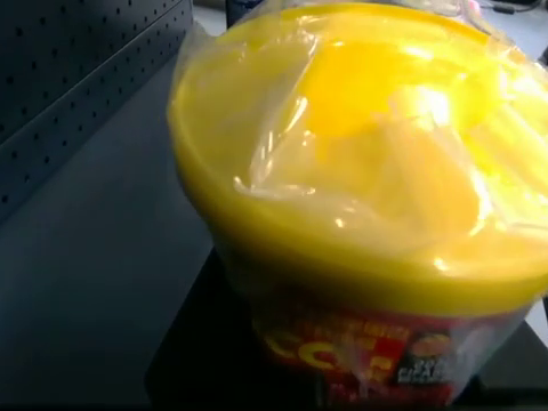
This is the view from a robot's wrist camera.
Operator: Which one is less deep in the scene, the spot at pixel x=105, y=204 or the spot at pixel x=120, y=66?
Robot: the spot at pixel x=105, y=204
Operator: Estimate the real-world distance between the spot at pixel x=21, y=284 and the spot at pixel x=98, y=121.
Robot: roughly 0.200 meters
Operator: Which is further off, the spot at pixel x=81, y=328 or the spot at pixel x=128, y=202?
Robot: the spot at pixel x=128, y=202
Operator: What depth would a depth sensor at the camera report for the spot at pixel x=98, y=121?
Robot: roughly 0.413 meters
